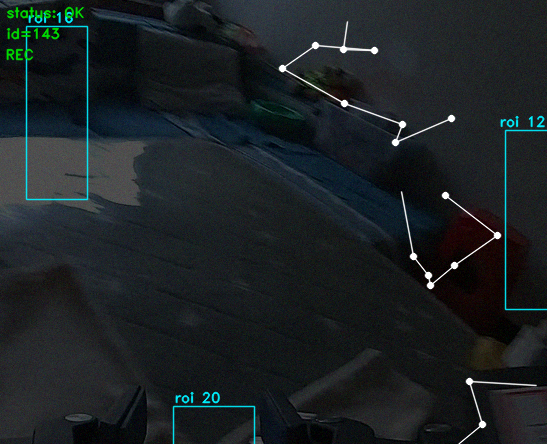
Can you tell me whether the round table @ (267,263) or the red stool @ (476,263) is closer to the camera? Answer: the round table
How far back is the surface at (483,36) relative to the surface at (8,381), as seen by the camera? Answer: 178 cm
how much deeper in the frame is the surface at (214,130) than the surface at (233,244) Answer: 161 cm
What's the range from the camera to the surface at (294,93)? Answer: 260 cm
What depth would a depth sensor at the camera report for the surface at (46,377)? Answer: 28 cm
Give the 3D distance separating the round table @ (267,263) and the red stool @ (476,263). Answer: 151 cm
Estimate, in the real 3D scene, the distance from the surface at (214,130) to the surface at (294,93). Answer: 64 cm
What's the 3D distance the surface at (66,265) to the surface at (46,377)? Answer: 11 cm
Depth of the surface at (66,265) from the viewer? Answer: 37 cm
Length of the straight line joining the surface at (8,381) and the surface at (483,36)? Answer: 235 cm
